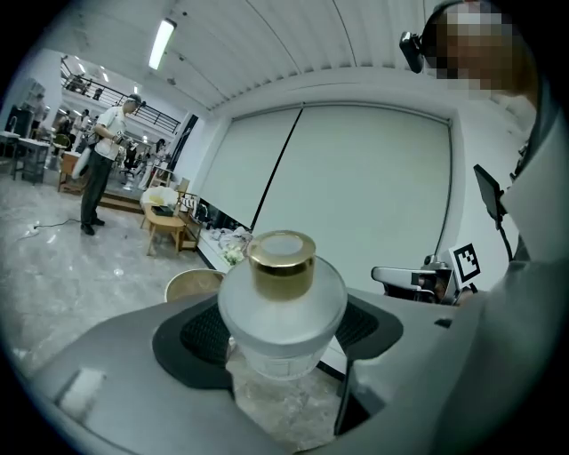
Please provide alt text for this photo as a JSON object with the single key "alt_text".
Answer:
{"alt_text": "Wide-angle view from a gripper in a bright indoor space with a shiny floor, large pale blinds and a person standing on the left."}
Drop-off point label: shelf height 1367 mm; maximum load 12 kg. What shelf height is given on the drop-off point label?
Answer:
The shelf height given on the label is 1367 mm.
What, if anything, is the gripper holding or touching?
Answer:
The gripper is holding a frosted, rounded container with a shiny gold cap.
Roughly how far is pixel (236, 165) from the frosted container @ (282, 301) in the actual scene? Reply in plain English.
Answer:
The direct distance between pixel (236, 165) and the frosted container @ (282, 301) works out to 233 centimeters.
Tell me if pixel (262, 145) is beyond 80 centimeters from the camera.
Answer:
yes
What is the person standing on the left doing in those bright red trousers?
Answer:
The trousers of the person standing on the left are dark rather than bright red, and the person appears to be looking down toward their hands.
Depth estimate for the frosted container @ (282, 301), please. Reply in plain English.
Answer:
From where the picture was taken, the frosted container @ (282, 301) is about 5 centimeters away.
